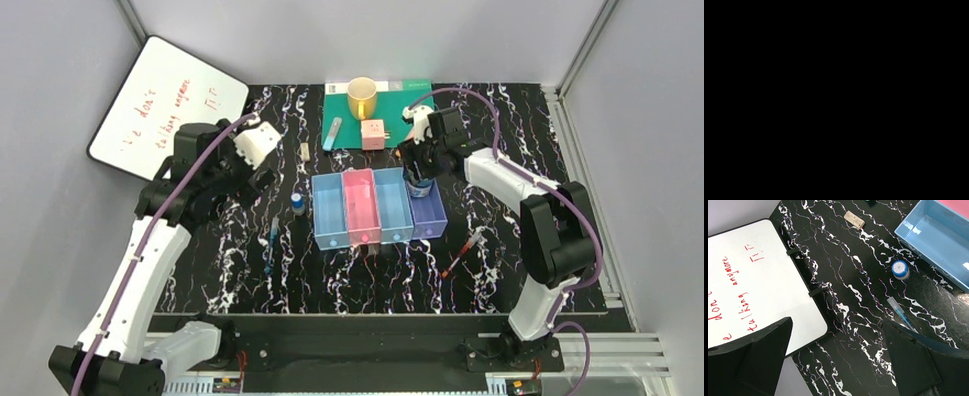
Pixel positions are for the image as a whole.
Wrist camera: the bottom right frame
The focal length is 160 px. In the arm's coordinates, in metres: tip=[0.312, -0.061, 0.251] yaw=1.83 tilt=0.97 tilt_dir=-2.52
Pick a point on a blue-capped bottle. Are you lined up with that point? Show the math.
Blue-capped bottle: pixel (899, 269)
Where the gripper would land if it went straight down: (885, 309)
Gap right in the image ≈ 0.038 m
Gap up in the image ≈ 0.078 m
Image right, in the arm's axes = (cos(yaw), sin(yaw)) = (cos(1.83), sin(1.83)) = (-0.256, 0.967)
Image up, in the arm's axes = (-sin(yaw), cos(yaw)) = (-0.967, -0.256)
Move = gap right × image right + gap up × image up = 0.038 × (-0.256, 0.967) + 0.078 × (-0.967, -0.256) = (-0.085, 0.017) m
Target = tip + move = (0.312, -0.061) + (-0.085, 0.017) = (0.227, -0.044) m
Distance to move = √((-0.085)² + 0.017²) = 0.087 m
Lined up (within 0.02 m)? 0.087 ≥ 0.02, so no
